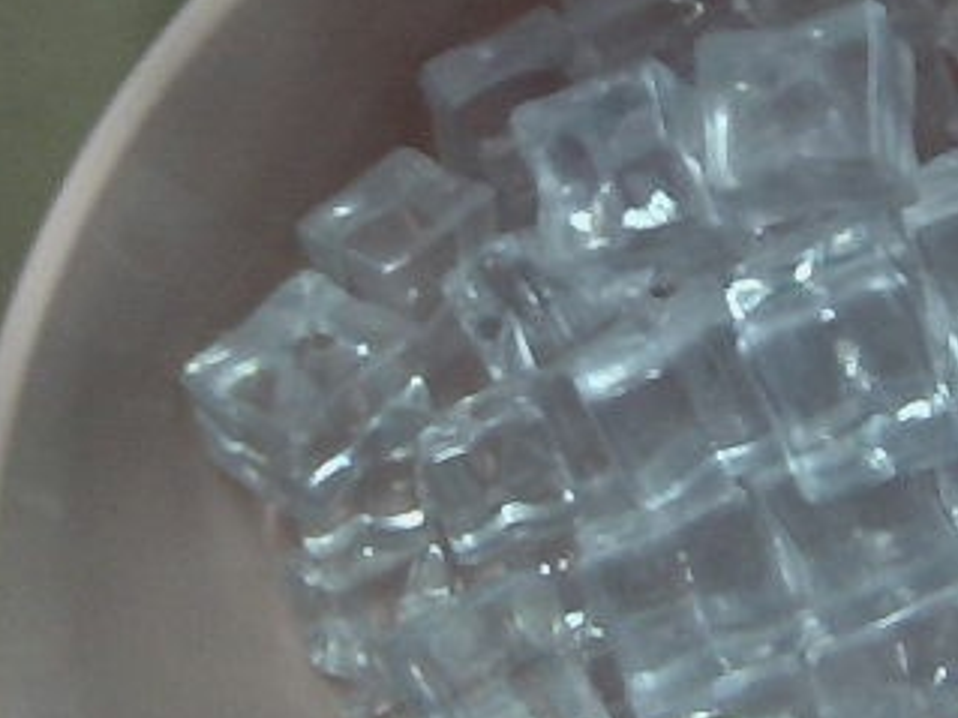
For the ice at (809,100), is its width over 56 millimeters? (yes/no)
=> no
